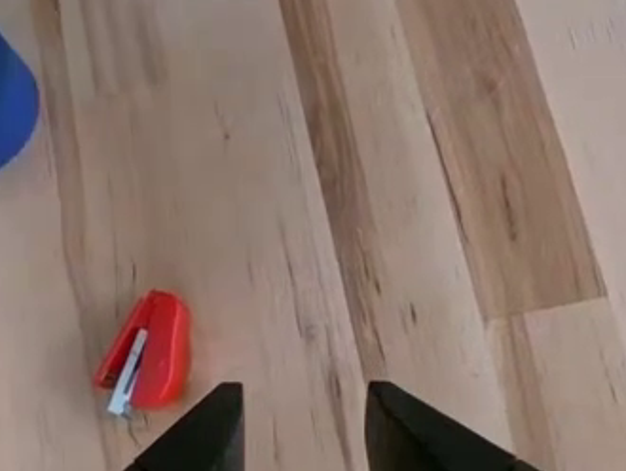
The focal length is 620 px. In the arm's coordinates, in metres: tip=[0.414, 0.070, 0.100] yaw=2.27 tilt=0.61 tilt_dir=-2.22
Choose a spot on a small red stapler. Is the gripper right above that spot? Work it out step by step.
Small red stapler: at (145, 350)
Where the gripper would land: (329, 426)
Error right in the image ≈ -0.060 m
Error up in the image ≈ 0.025 m
Image right, in the arm's axes = (cos(yaw), sin(yaw)) = (cos(2.27), sin(2.27)) = (-0.644, 0.765)
Image up, in the arm's axes = (-sin(yaw), cos(yaw)) = (-0.765, -0.644)
Move = error right × image right + error up × image up = -0.060 × (-0.644, 0.765) + 0.025 × (-0.765, -0.644) = (0.020, -0.062) m
New position = tip + move = (0.414, 0.070) + (0.020, -0.062) = (0.434, 0.008) m
Distance to move = √(0.020² + (-0.062)²) = 0.065 m
Lined up (within 0.02 m)? 0.065 ≥ 0.02, so no
